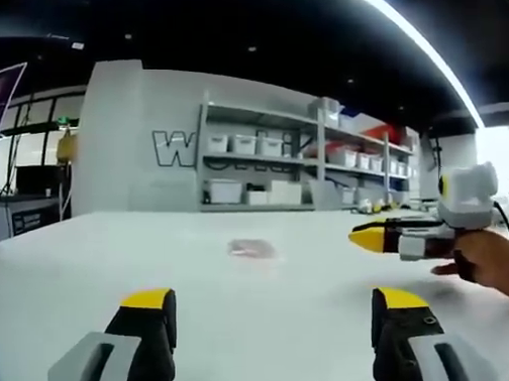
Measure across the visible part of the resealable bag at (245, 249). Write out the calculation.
Actual size ≈ 9.7 cm
Opposite edges: (227, 249), (275, 249)
Apparent size = 275 - 227 = 48 px
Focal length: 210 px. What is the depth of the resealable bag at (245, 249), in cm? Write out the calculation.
Distance = focal length × actual size / apparent size = 210 × 9.7 / 48 = 42.4 cm
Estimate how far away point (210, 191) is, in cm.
240.4
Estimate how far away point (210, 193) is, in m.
2.406
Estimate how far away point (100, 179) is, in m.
1.994
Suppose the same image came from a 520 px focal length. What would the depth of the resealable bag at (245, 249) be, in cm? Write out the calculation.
Distance = focal length × actual size / apparent size = 520 × 9.7 / 48 = 105.1 cm
